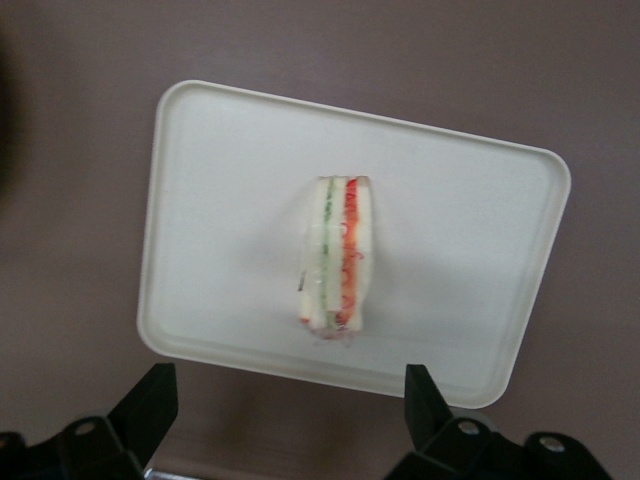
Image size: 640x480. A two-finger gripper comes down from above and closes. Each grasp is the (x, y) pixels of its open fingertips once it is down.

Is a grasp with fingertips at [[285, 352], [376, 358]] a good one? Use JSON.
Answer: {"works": false, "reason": "misses"}

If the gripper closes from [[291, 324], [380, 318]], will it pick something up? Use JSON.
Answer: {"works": true}

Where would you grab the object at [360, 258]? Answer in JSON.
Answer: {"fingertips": [[283, 298], [383, 307]]}

